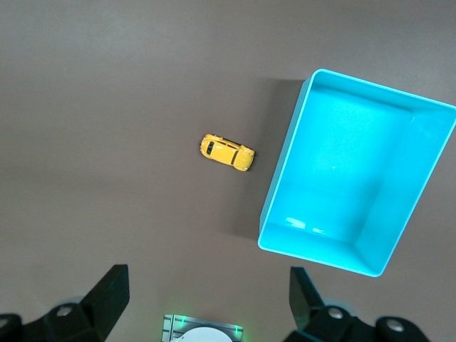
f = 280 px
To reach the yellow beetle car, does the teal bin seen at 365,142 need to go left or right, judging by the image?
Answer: left
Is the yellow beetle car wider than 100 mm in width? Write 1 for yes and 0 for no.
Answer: 0
